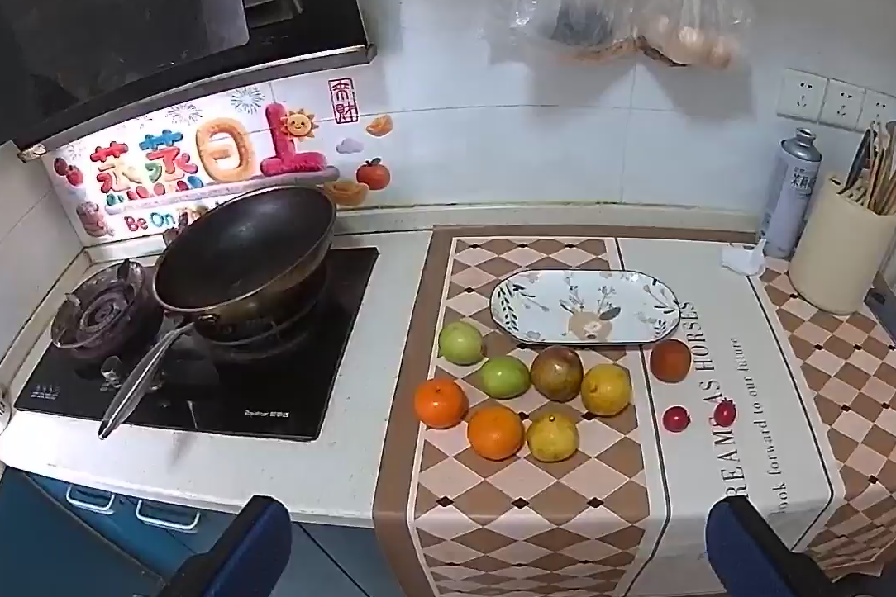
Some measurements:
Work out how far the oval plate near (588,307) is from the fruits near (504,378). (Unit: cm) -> Around 20.2 centimetres
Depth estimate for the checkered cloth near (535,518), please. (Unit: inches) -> Around 20.7 inches
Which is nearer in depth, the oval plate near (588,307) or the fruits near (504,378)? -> The fruits
